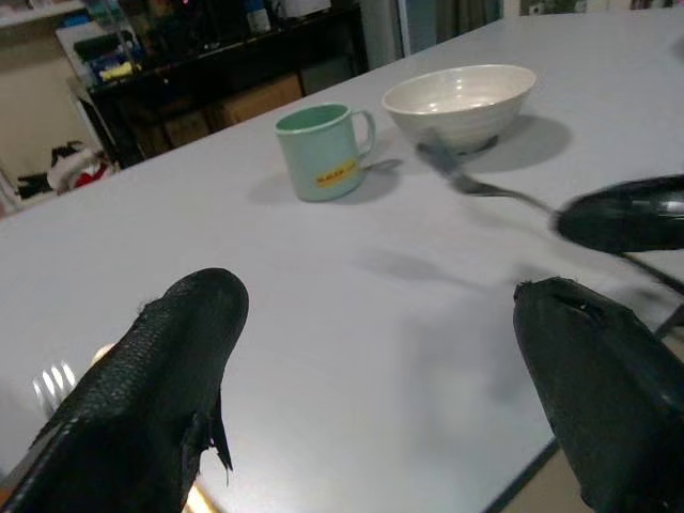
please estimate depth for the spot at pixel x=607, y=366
approximately 67 millimeters
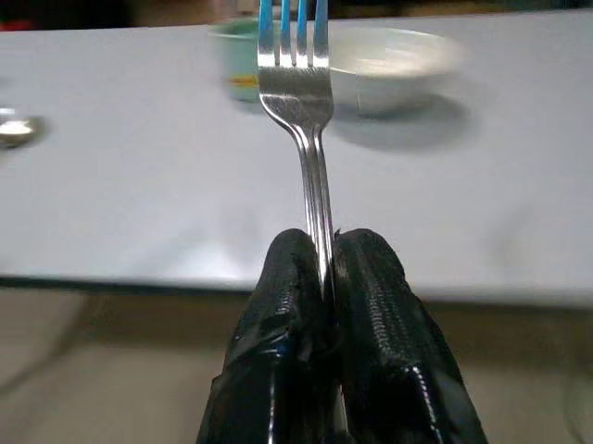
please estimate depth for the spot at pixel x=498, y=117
approximately 373 millimeters
